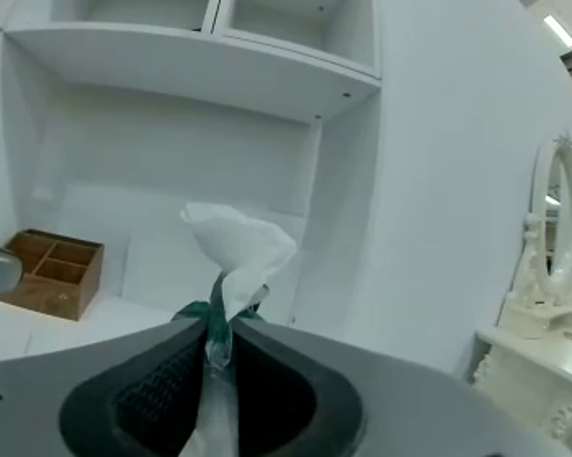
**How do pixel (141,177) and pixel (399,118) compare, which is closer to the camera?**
pixel (399,118)

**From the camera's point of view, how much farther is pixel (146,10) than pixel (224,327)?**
~0.327m

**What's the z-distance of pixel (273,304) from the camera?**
~0.577m

